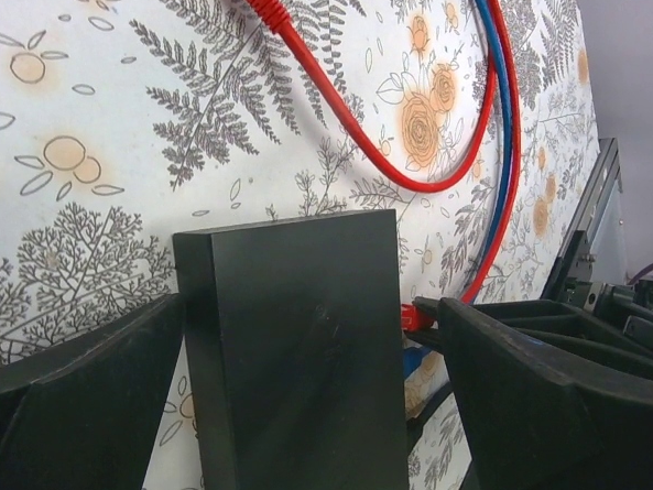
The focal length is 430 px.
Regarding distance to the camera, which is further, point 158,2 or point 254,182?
point 254,182

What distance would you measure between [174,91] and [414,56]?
0.159 metres

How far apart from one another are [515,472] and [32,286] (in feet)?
0.437

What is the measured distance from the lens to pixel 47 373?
7.9 cm

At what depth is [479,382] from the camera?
0.372ft

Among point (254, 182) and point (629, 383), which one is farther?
point (254, 182)

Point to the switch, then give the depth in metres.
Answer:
[301,371], 0.158 metres

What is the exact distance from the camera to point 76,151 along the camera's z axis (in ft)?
0.417

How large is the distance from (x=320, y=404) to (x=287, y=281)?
52 mm

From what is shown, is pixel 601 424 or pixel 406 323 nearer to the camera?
pixel 601 424

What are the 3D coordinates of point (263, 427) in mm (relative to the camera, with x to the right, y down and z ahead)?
(-22, 63, 147)

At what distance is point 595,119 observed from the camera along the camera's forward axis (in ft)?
1.959

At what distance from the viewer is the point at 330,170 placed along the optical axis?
0.678 ft

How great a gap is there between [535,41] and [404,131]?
0.774ft

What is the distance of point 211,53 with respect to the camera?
159 millimetres

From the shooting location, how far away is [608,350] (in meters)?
0.167

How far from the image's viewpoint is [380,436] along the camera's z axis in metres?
0.195

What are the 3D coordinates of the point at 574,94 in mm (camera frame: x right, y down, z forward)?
(274, -167, 484)
